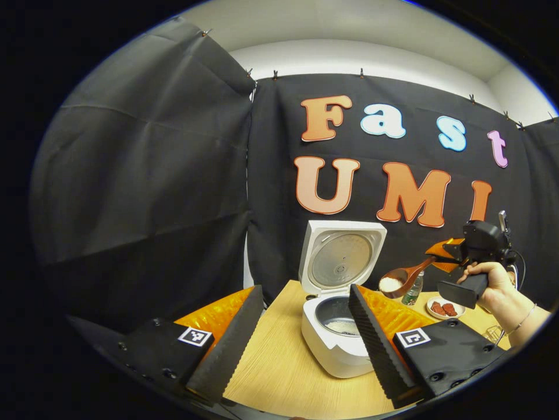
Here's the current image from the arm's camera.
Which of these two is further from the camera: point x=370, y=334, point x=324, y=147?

point x=324, y=147

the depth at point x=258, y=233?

105.9 cm

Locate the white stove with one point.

not found

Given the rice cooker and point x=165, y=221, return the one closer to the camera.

the rice cooker

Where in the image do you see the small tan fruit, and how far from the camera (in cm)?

small tan fruit not visible

